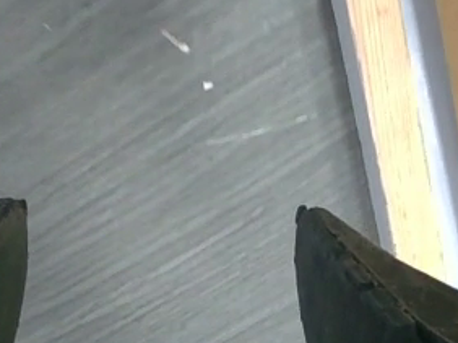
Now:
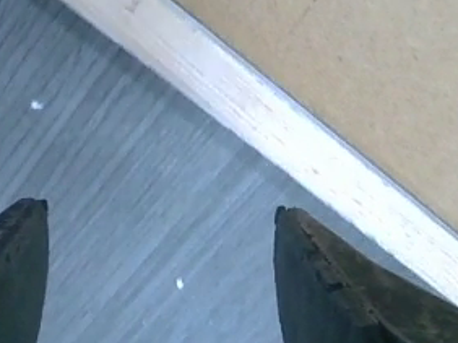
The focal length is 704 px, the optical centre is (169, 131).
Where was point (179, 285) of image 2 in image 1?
hidden
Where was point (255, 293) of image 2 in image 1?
out of view
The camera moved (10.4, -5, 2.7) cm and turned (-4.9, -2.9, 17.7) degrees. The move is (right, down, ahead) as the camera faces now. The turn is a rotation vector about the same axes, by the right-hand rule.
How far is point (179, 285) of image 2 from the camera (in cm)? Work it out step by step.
Same point in image 1: hidden, so can't triangulate
Depth ≈ 22.0 cm
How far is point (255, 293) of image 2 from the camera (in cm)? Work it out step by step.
Same point in image 1: out of view, so can't triangulate
Depth ≈ 22.4 cm
